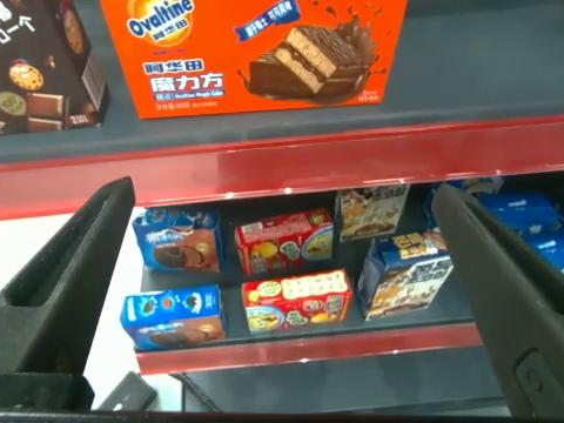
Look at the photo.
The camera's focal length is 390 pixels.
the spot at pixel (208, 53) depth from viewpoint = 19.8 cm
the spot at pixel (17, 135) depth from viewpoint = 21.1 cm
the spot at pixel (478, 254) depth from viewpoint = 10.2 cm
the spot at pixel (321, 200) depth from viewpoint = 53.9 cm
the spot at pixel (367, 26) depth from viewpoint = 19.8 cm
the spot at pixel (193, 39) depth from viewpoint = 19.1 cm
